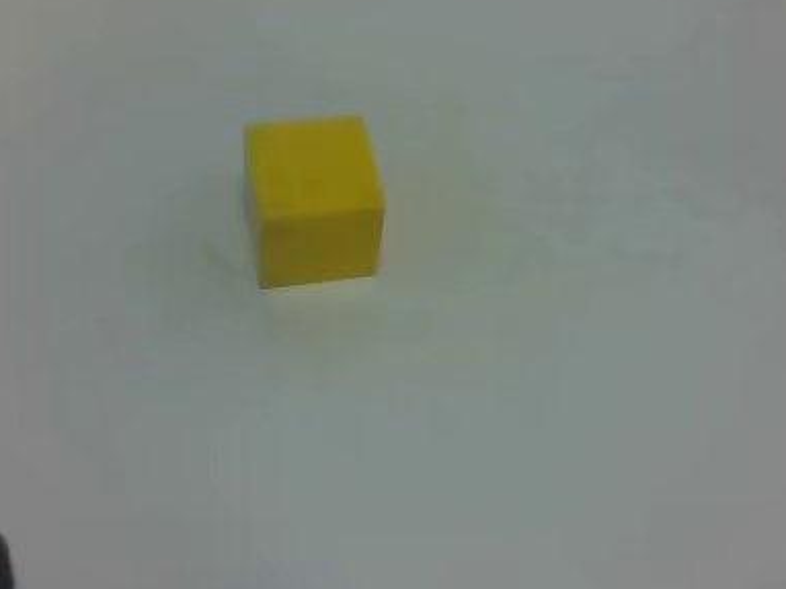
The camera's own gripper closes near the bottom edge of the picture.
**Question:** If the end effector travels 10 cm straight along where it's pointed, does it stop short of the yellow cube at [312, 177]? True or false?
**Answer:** True.

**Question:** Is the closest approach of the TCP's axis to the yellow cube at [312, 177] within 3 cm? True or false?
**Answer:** False.

